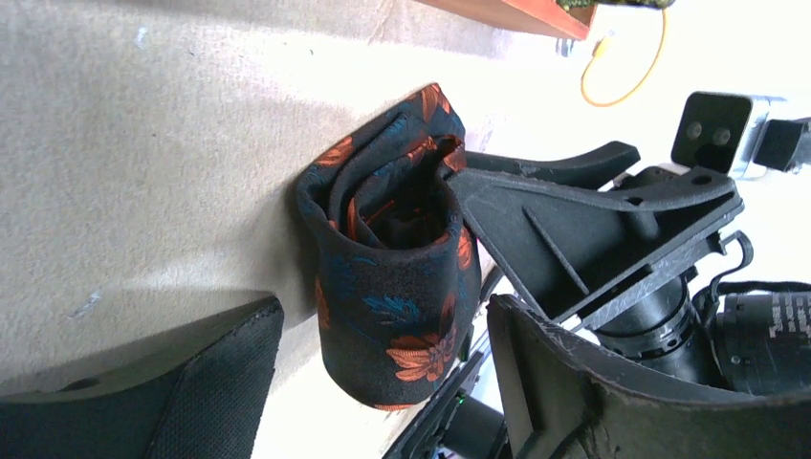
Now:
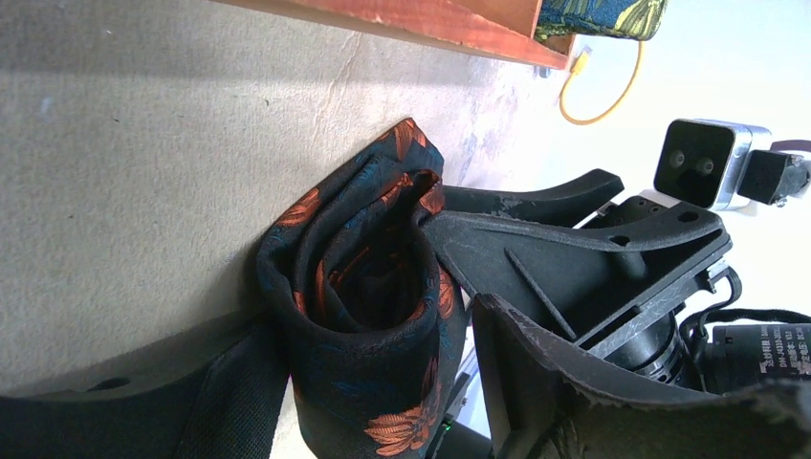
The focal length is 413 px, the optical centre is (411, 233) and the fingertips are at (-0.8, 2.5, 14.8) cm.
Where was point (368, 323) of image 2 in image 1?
[397, 248]
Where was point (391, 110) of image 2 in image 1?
[419, 73]
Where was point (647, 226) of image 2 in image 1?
[661, 188]
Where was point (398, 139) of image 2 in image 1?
[424, 101]
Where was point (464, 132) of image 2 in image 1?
[486, 106]
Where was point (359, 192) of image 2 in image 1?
[388, 144]
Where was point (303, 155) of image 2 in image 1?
[340, 106]
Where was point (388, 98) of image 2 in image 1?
[417, 61]
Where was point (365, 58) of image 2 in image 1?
[397, 20]
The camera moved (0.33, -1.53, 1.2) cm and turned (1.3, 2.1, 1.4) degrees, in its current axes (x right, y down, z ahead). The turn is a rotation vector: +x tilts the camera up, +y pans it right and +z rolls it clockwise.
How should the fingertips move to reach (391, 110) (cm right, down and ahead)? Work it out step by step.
Match in image 1: (419, 73)
Lens distortion: small
Without the rotation = (419, 73) rotated by (-1.3, -2.1, -1.4) degrees = (400, 84)
Shift in y = 84 − 110 = -26 px
Pixels from centre = 84 − 233 = -149 px
Depth = (focal length × move down − pixels from centre × move ahead) ÷ shift = (413 × (-1.53) − (-149) × 1.2) ÷ (-26) = (-631.89 − (-178.8)) ÷ (-26) = -453.09 ÷ (-26) = 17.4 cm
Right of the camera = (x − centre x) × depth ÷ focal length = (391 − 411) × 17.4 ÷ 413 = -0.8 cm
Down from the camera = (y − centre y) × depth ÷ focal length = (110 − 233) × 17.4 ÷ 413 = -5.2 cm
From the fingertips = (right, down, depth) − fingertips = (-0.8, -5.2, 17.4) − (-0.8, 2.5, 14.8) = (0.0, -7.7, 2.6) cm
Between the fingers? no
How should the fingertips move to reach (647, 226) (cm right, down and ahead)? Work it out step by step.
Match in image 1: (661, 188)
Lens distortion: small
Without the rotation = (661, 188) rotated by (-1.3, -2.1, -1.4) degrees = (639, 193)
Shift in y = 193 − 226 = -33 px
Pixels from centre = 193 − 233 = -40 px
Depth = (focal length × move down − pixels from centre × move ahead) ÷ shift = (413 × (-1.53) − (-40) × 1.2) ÷ (-33) = (-631.89 − (-48)) ÷ (-33) = -583.89 ÷ (-33) = 17.7 cm
Right of the camera = (x − centre x) × depth ÷ focal length = (647 − 411) × 17.7 ÷ 413 = 10.1 cm
Down from the camera = (y − centre y) × depth ÷ focal length = (226 − 233) × 17.7 ÷ 413 = -0.3 cm
From the fingertips = (right, down, depth) − fingertips = (10.1, -0.3, 17.7) − (-0.8, 2.5, 14.8) = (10.9, -2.8, 2.9) cm
Between the fingers? no
